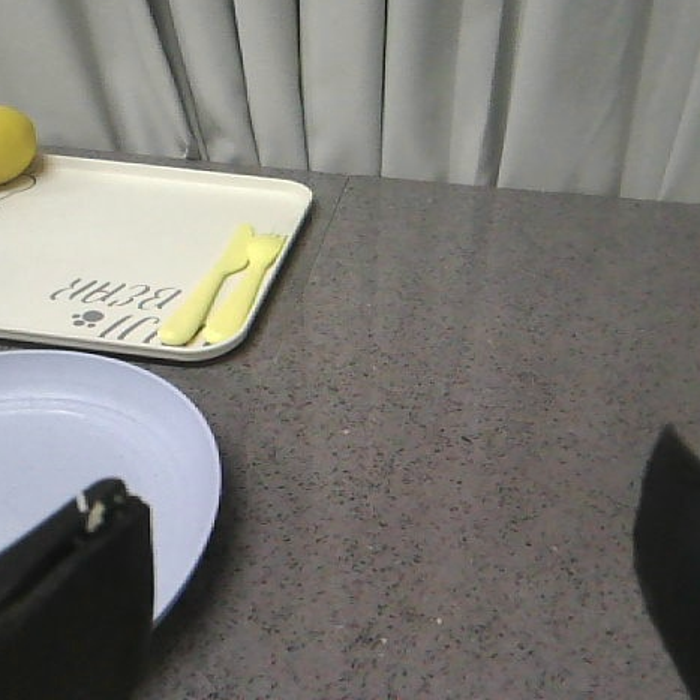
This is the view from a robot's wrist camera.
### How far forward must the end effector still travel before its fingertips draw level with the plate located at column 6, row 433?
Moving straight along its axis, the tool tip reaches the level of the plate located at column 6, row 433 after 246 mm.

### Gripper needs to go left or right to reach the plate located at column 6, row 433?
The lateral correction needed for the plate located at column 6, row 433 is to the left.

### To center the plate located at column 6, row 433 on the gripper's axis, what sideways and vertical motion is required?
Aligning the claw with the plate located at column 6, row 433 in the gripper frame takes 197 mm left and 121 mm down.

